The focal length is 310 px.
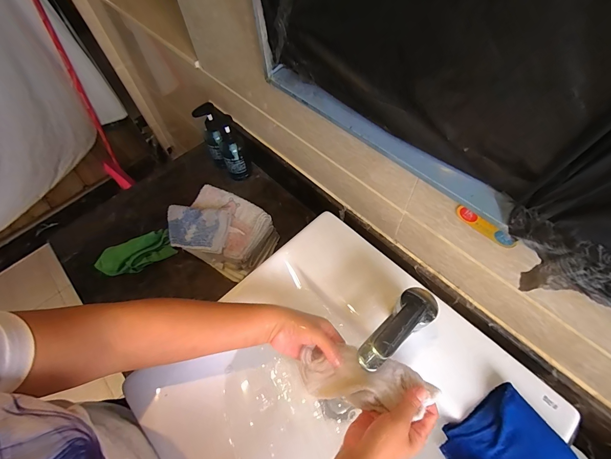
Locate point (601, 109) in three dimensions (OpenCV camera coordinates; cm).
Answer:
(21.2, -8.6, 22.1)

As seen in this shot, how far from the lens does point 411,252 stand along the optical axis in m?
0.557

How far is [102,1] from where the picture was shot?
100.8 centimetres

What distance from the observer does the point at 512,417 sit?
0.385m

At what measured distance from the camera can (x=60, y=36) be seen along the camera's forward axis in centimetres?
121.4

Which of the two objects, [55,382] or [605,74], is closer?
[605,74]

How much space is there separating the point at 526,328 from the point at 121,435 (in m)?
0.570

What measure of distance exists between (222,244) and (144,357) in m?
0.265

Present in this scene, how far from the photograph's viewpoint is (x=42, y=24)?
1113mm

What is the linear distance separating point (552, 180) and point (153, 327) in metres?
0.426

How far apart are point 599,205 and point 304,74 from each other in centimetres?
36.6

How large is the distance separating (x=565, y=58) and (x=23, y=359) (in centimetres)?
47.3

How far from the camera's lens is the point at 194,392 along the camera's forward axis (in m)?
0.449

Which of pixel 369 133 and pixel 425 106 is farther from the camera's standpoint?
pixel 369 133

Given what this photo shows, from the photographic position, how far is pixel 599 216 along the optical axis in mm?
252

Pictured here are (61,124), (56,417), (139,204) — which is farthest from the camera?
(61,124)

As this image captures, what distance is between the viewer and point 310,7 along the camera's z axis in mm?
346

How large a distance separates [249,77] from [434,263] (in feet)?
1.717

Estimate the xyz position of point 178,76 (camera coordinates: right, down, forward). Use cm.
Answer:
(-50.8, -61.0, 123.1)

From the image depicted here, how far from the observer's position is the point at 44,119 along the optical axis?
1252mm

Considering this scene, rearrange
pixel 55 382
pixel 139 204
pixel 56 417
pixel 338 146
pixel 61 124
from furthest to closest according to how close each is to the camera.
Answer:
pixel 61 124 → pixel 139 204 → pixel 338 146 → pixel 55 382 → pixel 56 417

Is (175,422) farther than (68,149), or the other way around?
(68,149)

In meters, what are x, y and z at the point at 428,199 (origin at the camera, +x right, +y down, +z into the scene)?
(0.175, -0.043, 0.440)
